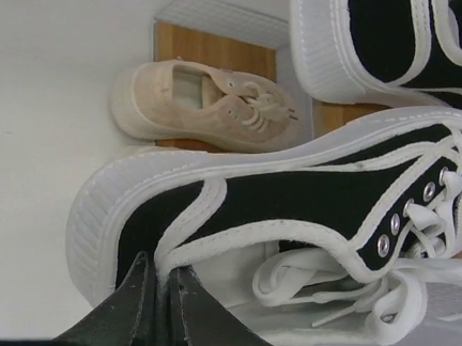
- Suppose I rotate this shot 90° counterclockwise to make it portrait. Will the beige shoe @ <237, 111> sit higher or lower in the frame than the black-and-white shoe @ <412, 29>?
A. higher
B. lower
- B
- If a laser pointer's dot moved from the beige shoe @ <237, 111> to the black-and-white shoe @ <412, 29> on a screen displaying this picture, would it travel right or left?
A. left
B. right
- B
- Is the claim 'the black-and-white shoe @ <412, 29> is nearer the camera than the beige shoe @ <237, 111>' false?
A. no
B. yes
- A
